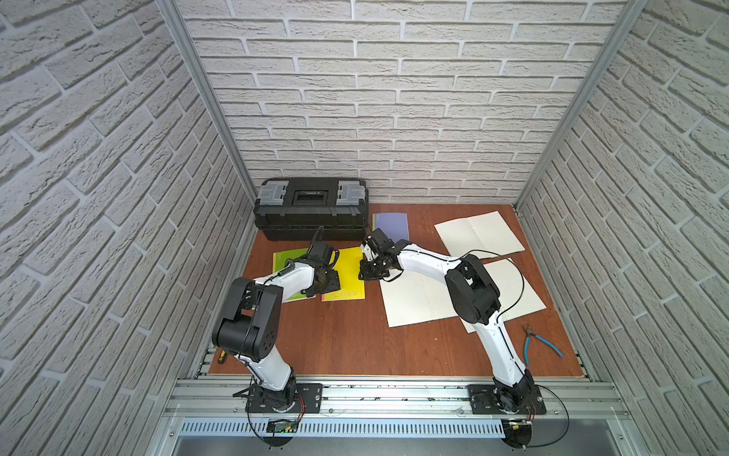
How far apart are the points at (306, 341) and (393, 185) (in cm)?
70.8
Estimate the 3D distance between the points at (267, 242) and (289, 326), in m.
0.366
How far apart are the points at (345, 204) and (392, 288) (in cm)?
34.2
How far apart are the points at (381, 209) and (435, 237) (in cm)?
27.2
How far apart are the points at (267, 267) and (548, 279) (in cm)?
107.0
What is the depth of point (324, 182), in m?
1.052
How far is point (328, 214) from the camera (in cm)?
96.8
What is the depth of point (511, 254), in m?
1.069
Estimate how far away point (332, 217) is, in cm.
97.3
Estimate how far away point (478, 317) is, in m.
0.584
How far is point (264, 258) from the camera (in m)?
1.052
